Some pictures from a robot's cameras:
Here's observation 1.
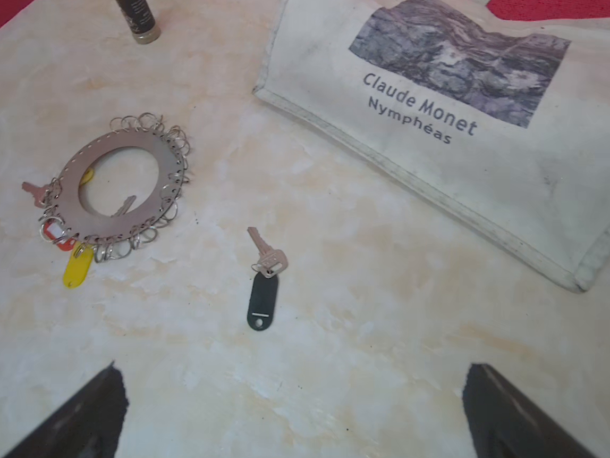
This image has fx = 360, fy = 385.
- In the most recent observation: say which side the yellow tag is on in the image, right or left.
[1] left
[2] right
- 1
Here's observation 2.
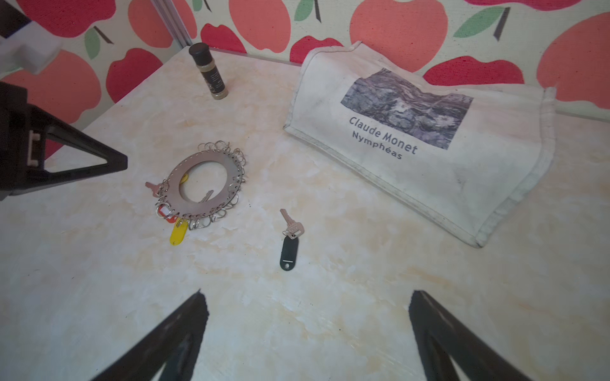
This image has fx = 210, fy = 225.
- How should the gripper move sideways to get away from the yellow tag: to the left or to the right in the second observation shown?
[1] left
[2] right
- 2
